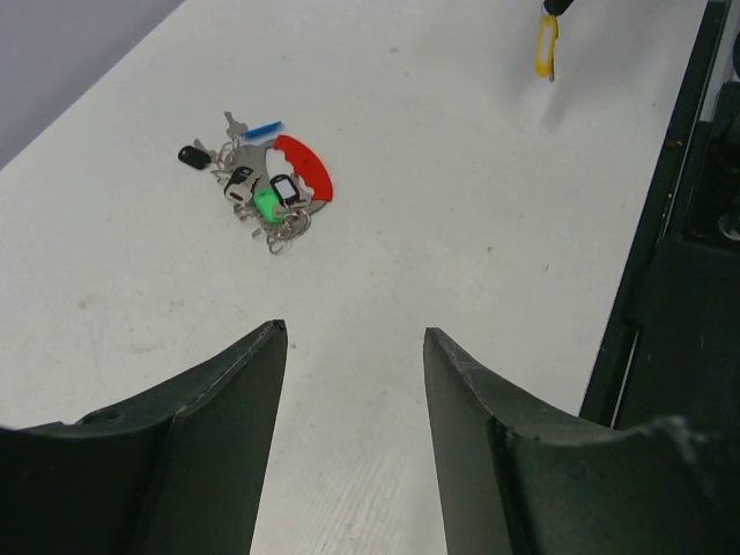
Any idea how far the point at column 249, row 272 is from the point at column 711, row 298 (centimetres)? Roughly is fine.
39 cm
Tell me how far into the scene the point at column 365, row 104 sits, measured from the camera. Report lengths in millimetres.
520 mm.
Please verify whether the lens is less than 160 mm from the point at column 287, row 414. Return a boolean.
False
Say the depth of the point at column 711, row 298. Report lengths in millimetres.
I'd say 348 mm.
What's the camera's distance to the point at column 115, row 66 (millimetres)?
I'd say 644 mm.
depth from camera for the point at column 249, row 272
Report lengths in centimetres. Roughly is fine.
Estimated at 43 cm.
